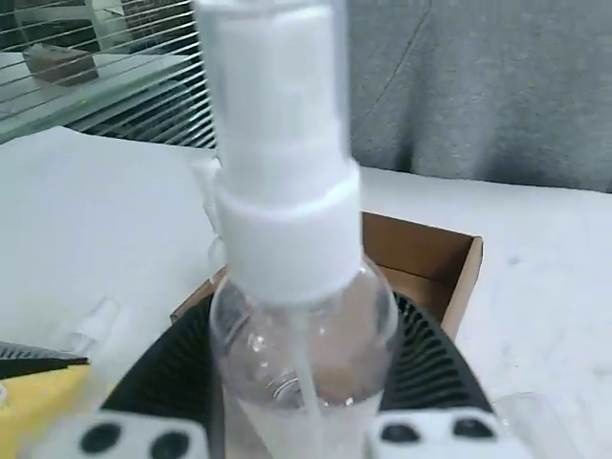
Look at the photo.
- depth order the surface at column 293, row 267 vs the surface at column 436, row 147 - farther: the surface at column 436, row 147
- the surface at column 572, row 379 → the surface at column 318, row 394 length: 23.0 cm
- the surface at column 412, row 446 depth: 7.3 cm
- depth of the surface at column 318, row 394: 10.0 cm
- the surface at column 391, row 328 depth (from camera): 10.6 cm
